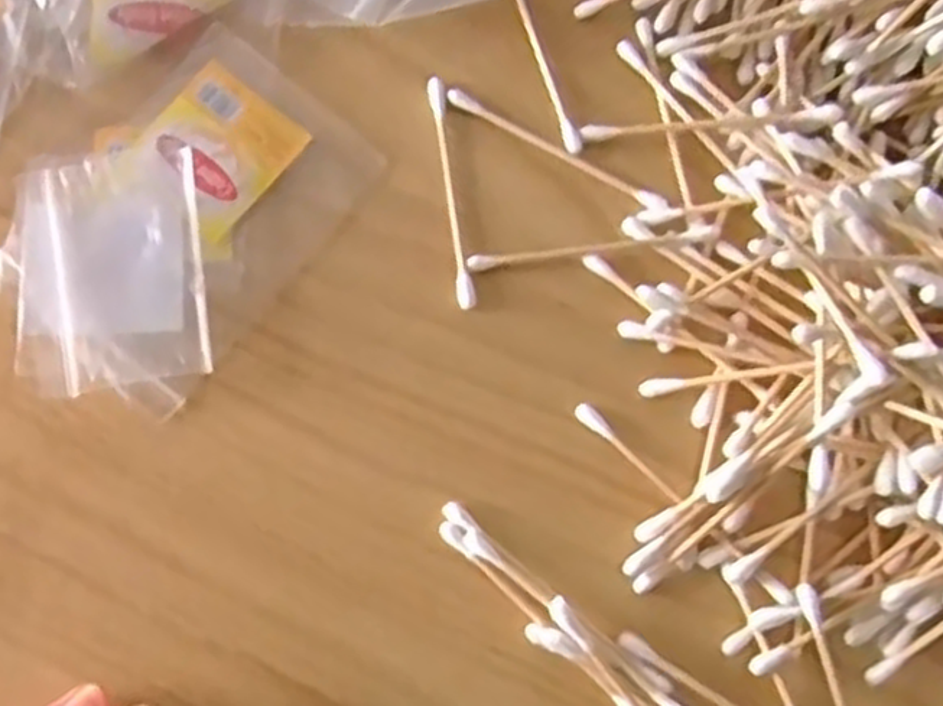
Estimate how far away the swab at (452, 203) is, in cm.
29.3
